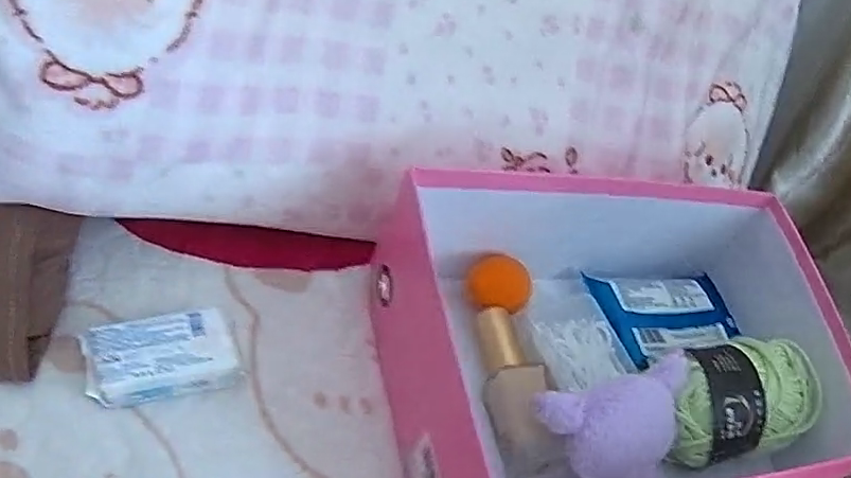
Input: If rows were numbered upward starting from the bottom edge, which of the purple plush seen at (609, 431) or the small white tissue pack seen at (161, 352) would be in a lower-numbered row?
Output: The purple plush.
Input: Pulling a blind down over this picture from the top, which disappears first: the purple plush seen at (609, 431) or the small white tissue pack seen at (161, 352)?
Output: The small white tissue pack.
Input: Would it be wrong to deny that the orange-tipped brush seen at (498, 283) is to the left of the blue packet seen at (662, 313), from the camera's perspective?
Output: Yes.
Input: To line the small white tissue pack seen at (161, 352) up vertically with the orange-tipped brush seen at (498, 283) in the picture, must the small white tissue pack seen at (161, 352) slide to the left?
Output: No.
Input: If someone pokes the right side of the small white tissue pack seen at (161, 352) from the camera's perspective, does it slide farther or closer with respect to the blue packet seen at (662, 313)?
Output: Farther.
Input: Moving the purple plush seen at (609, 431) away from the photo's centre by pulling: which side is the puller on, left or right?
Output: Right.
